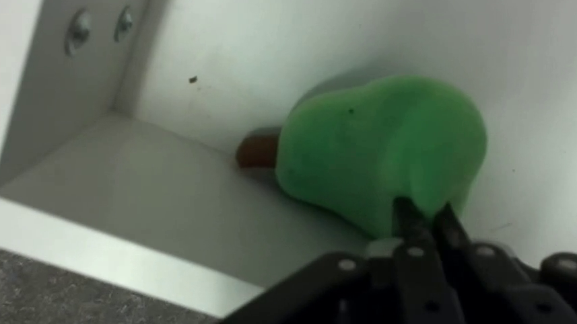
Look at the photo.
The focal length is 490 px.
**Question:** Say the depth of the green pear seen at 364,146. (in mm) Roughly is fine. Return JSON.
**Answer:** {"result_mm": 170}

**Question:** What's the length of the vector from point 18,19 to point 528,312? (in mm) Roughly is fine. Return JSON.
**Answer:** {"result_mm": 131}

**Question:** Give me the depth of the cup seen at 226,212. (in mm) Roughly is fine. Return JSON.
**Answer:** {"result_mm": null}

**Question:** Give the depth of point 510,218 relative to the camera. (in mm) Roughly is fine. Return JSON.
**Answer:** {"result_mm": 230}

